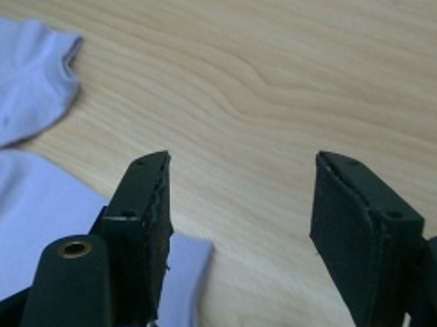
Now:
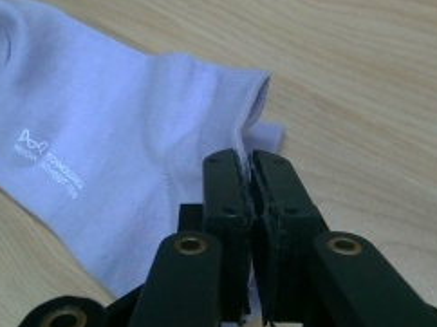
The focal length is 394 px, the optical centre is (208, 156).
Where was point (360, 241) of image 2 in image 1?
on the gripper
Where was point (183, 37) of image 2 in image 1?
[124, 152]
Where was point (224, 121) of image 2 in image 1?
hidden
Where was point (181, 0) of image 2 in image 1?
[124, 117]
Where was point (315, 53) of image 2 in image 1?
[244, 166]
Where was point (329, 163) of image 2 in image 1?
[256, 278]
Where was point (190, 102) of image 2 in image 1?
hidden
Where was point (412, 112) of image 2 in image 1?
hidden
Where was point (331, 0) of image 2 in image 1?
[259, 114]
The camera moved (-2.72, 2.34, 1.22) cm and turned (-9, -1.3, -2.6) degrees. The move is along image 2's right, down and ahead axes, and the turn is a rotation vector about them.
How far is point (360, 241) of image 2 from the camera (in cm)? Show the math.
Match in image 1: it moves with the camera, so can't triangulate
Estimated depth ≈ 7.1 cm
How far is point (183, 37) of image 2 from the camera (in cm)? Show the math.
Match in image 1: (124, 152)
Lens distortion: small
Corrected for the turn = (124, 152) rotated by (9, 1.3, 2.6) degrees = (134, 86)
Parallax in x = 134 − 183 = -49 px
Pixels from centre = 134 − 208 = -74 px
Depth = (focal length × move right − pixels from centre × move ahead) / parallax = (394 × (-2.72) − (-74) × 1.22) / (-49) = (-1071.68 − (-90.28)) / (-49) = -981.4 / (-49) = 20.0 cm
